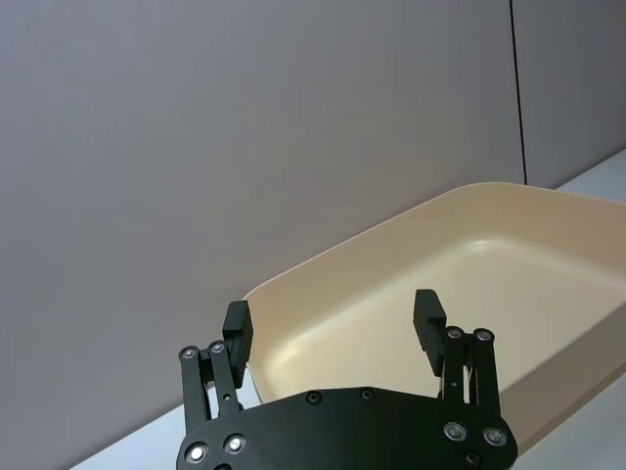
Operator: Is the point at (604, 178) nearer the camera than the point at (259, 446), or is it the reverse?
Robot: The point at (259, 446)
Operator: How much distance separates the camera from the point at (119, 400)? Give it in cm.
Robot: 37.2 cm
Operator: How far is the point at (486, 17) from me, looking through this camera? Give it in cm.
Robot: 45.8 cm
